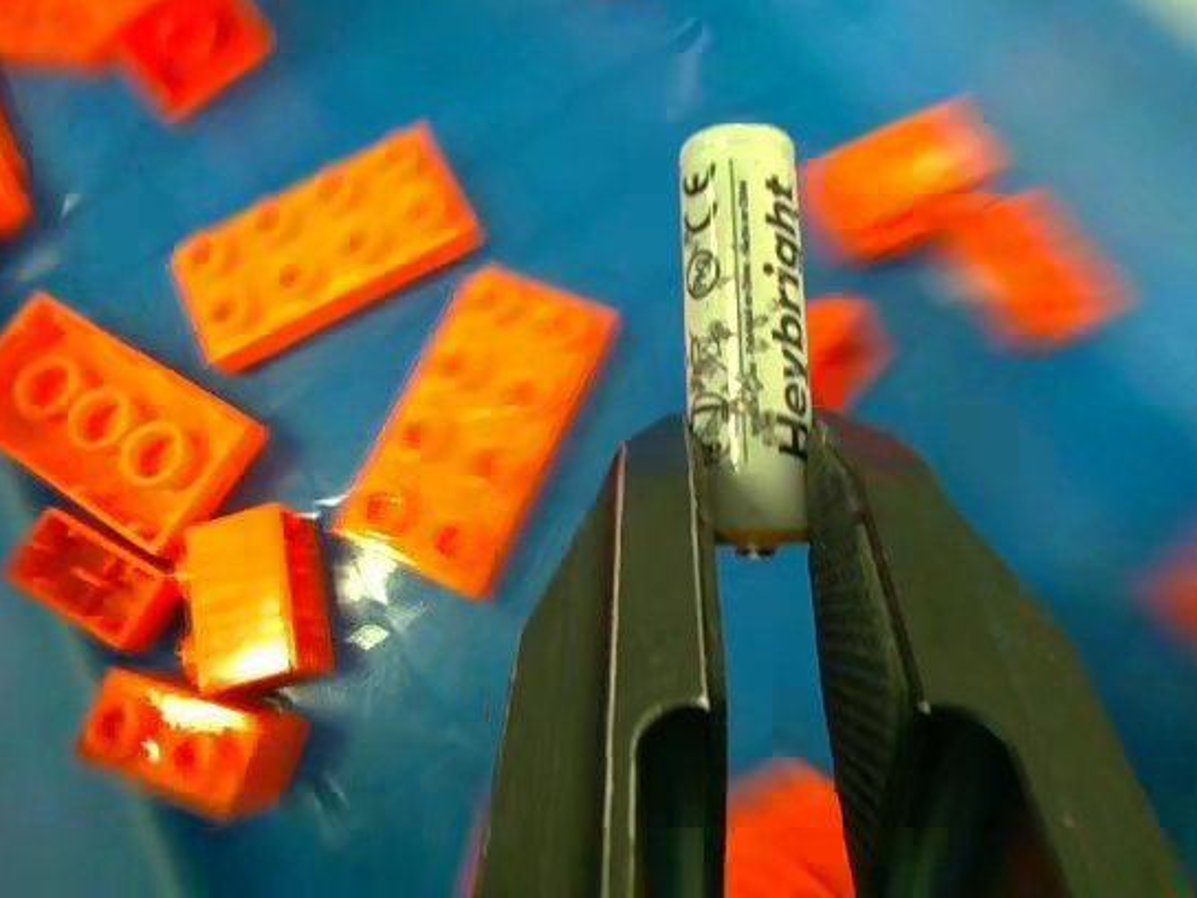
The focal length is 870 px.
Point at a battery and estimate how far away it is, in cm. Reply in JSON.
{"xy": [742, 236], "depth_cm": 10.4}
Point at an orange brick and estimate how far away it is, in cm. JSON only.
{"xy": [467, 445], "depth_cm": 16.2}
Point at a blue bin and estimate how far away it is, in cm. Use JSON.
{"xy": [835, 49], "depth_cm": 20.0}
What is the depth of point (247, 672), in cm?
14.5
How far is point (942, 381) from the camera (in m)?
0.16
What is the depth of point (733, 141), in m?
0.11
